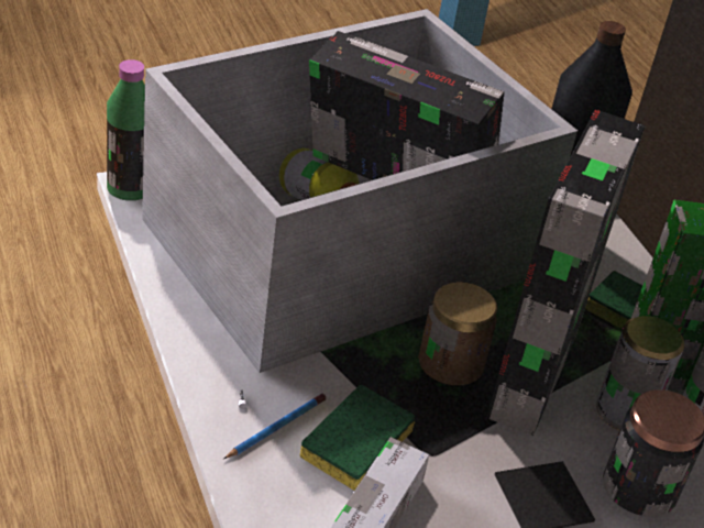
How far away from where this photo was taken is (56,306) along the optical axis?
251.4 centimetres

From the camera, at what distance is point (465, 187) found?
4.556 ft

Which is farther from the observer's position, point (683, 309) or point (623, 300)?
point (623, 300)

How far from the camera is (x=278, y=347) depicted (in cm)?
137.7

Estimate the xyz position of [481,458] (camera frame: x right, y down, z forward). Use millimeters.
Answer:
(137, 206, 1333)

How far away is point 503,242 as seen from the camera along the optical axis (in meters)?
1.495

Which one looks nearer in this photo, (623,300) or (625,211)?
(623,300)

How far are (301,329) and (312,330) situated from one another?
0.67 inches

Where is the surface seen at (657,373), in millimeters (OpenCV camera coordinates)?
(322, 115, 1326)

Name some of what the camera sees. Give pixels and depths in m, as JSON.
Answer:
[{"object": "box", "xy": [563, 268], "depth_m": 1.223}, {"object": "jar", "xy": [458, 333], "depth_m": 1.357}, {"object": "sponge", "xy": [355, 436], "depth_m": 1.300}]

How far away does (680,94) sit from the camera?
1.822m

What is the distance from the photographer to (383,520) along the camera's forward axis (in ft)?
3.934

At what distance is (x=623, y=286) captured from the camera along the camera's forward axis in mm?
1545

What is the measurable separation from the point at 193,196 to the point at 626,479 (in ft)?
1.841

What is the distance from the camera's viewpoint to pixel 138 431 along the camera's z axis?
2287 mm

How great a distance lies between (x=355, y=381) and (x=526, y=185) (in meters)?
0.301

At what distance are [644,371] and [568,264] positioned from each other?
0.184 meters
